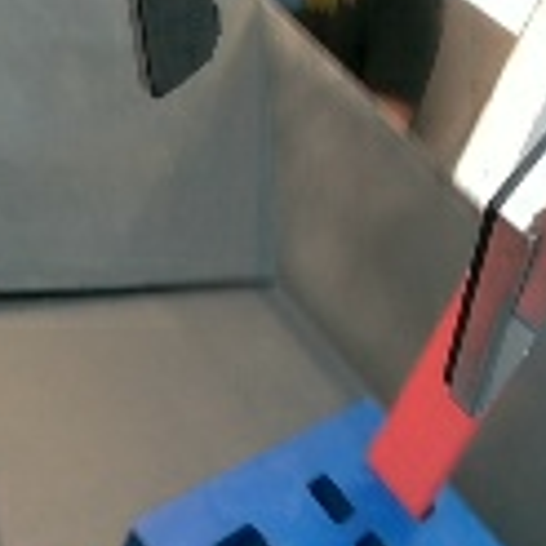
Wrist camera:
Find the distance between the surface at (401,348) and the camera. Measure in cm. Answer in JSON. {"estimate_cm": 58.8}
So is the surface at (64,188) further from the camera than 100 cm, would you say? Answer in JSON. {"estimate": false}
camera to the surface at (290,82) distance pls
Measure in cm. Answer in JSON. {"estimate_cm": 66.1}
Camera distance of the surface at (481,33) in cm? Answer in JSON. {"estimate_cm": 127.7}
